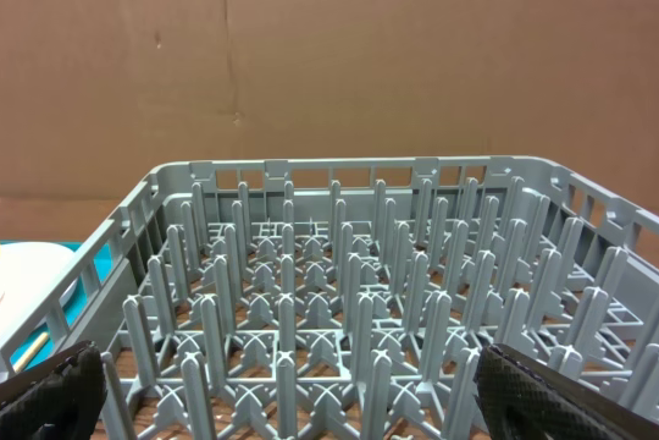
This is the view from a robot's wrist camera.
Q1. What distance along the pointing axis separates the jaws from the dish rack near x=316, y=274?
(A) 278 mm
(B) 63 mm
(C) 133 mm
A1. A

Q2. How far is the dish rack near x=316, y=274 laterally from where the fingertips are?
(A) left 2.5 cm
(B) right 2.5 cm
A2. B

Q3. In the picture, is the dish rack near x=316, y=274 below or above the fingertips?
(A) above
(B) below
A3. A

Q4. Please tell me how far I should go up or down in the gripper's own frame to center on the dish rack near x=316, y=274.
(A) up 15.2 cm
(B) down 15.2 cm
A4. B

